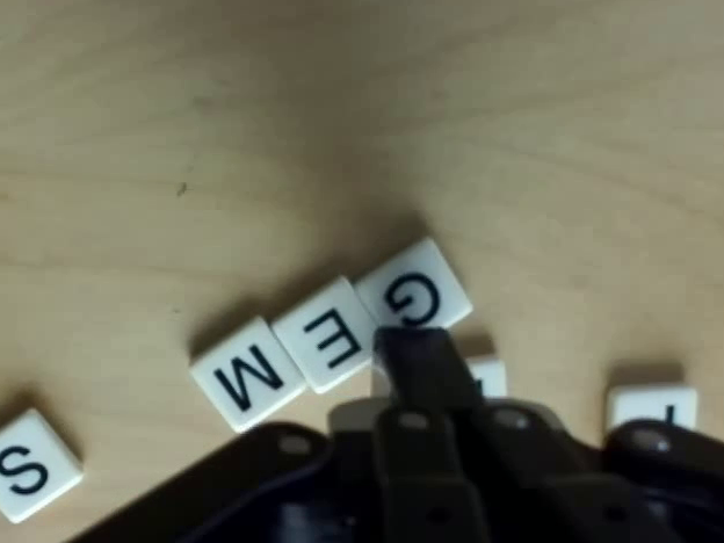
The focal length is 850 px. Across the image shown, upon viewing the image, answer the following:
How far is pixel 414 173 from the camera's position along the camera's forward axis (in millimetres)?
176

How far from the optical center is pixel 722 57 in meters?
0.183

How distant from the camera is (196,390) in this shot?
7.00 inches

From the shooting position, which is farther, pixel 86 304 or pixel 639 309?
pixel 639 309

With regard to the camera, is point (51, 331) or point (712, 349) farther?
point (712, 349)

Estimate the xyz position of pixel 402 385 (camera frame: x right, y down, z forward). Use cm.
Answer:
(0.6, 1.9, 14.4)

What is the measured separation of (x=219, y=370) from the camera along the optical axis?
173 mm

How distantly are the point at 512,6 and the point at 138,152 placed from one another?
0.079m

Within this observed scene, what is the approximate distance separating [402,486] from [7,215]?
0.102m

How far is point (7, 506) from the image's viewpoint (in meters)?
0.172

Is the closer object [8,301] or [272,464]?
[272,464]

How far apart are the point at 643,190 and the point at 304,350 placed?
7.8 centimetres

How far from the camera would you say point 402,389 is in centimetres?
14.3

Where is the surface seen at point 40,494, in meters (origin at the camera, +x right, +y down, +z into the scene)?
(-0.068, 0.047, 0.173)

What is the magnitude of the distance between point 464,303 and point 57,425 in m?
0.089

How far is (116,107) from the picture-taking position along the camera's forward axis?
16.2cm

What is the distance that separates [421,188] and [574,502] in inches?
3.44

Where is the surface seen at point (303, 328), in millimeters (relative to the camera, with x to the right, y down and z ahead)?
(-12, 12, 175)

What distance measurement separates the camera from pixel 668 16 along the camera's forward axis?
0.586 feet

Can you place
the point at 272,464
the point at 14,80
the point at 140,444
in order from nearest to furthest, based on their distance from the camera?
1. the point at 272,464
2. the point at 14,80
3. the point at 140,444

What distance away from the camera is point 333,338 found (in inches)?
6.95

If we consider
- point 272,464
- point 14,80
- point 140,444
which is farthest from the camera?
point 140,444

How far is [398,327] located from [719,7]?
3.58 inches
